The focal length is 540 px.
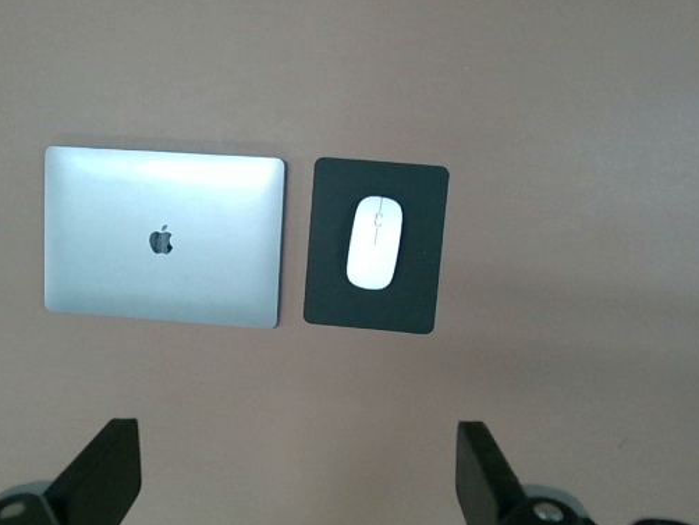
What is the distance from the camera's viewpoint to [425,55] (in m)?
0.640

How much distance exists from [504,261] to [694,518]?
0.414m

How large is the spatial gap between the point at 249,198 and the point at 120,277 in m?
0.198

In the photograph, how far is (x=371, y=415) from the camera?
70.1 cm

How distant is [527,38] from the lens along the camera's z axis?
63.6 cm

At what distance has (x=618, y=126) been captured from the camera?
2.123ft

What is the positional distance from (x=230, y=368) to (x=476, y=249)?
0.347 meters

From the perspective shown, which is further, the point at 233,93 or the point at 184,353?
the point at 184,353

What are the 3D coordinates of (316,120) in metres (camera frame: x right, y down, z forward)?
(-0.040, -0.174, 0.653)

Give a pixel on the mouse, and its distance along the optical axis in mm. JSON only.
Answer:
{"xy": [373, 240], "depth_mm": 651}

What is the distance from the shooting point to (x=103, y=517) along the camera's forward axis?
129mm

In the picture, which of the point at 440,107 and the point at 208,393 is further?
the point at 208,393

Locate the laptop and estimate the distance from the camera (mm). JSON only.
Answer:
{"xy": [163, 237], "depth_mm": 669}

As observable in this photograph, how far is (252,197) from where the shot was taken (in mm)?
658

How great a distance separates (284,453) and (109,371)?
0.254 m

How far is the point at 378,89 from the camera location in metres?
0.647

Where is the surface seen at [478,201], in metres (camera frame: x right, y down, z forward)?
(0.157, -0.075, 0.662)

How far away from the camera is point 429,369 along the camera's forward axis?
0.691 m
